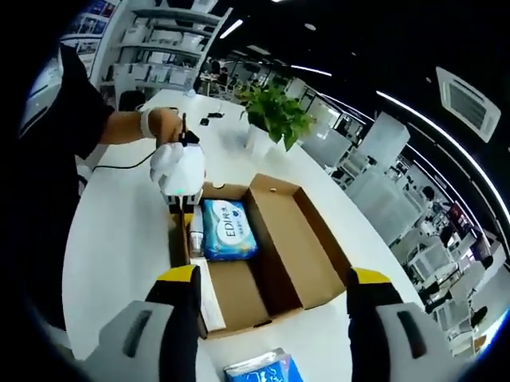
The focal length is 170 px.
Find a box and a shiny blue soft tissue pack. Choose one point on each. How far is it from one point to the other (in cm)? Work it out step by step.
Box: at (296, 274), depth: about 27.1 cm
Shiny blue soft tissue pack: at (229, 240), depth: about 29.5 cm
Offset in the image plane: about 13.4 cm
Depth offset = 29.5 - 27.1 = 2.4 cm
Straight-line distance = sqrt(offset in the image plane^2 + depth offset^2) = sqrt(13.4^2 + 2.4^2) = 13.6 cm
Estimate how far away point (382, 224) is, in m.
0.77
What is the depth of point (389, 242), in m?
0.71
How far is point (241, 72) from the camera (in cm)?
455.6
